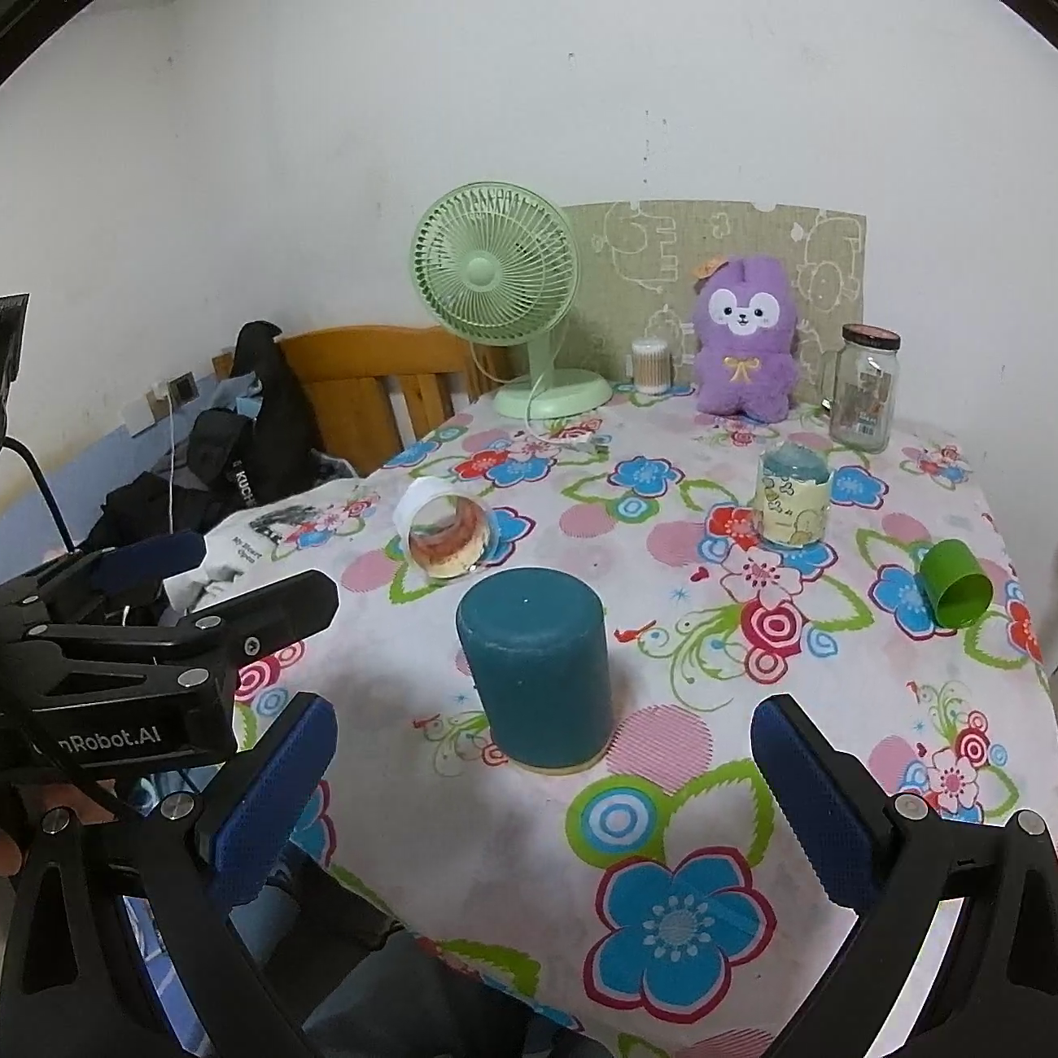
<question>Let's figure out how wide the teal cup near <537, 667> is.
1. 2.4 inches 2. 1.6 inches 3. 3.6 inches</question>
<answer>1. 2.4 inches</answer>
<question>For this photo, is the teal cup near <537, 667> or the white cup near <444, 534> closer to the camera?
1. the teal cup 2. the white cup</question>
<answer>1. the teal cup</answer>
